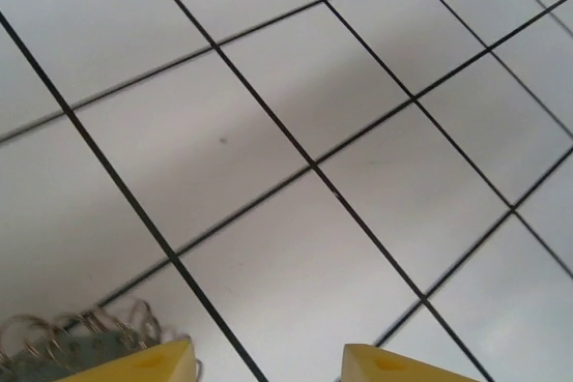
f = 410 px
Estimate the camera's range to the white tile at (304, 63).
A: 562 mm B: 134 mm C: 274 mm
C

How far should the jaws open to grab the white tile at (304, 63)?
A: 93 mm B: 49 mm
A

